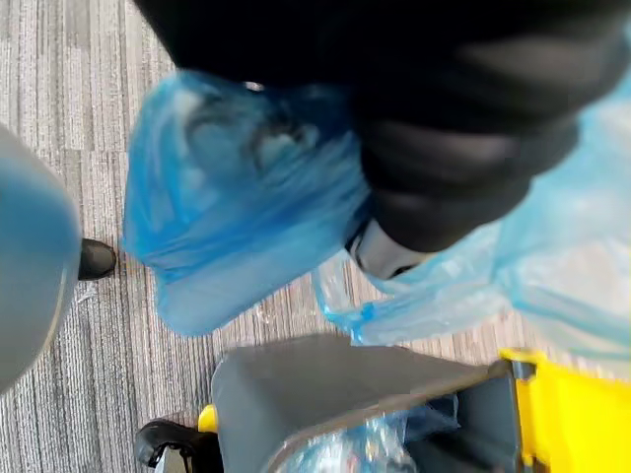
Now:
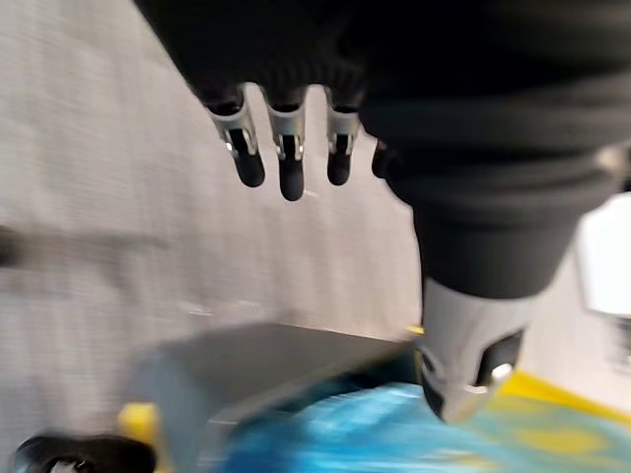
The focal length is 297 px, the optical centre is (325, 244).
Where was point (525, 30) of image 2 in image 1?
on the gripper
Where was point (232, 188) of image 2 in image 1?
hidden
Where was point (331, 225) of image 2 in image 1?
hidden
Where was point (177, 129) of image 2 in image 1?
hidden
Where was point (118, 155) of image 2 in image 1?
hidden
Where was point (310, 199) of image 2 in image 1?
hidden
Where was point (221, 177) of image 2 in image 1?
hidden
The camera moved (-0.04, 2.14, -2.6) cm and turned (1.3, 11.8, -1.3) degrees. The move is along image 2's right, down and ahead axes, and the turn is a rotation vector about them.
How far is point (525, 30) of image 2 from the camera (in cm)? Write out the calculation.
In image 1: it moves with the camera, so can't triangulate
Depth by eye ≈ 4.2 cm
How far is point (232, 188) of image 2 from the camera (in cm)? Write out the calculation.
In image 1: hidden, so can't triangulate
Depth by eye ≈ 63.4 cm
